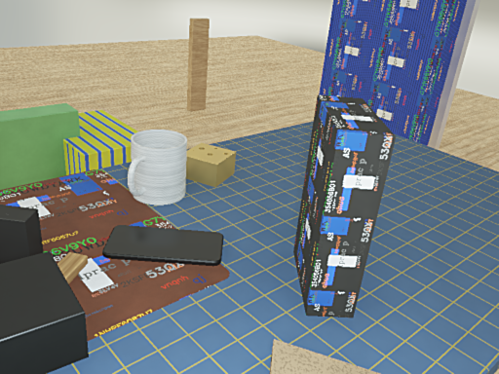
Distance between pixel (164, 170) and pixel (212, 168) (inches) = 4 in
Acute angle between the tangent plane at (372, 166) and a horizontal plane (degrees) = 90°
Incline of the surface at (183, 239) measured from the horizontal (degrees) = 0°
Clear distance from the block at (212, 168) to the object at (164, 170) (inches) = 1 in
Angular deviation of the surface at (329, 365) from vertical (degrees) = 77°
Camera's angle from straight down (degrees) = 64°
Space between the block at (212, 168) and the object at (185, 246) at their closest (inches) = 6 in
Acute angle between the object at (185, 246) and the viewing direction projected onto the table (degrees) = 88°
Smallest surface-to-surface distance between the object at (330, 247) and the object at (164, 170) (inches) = 9 in
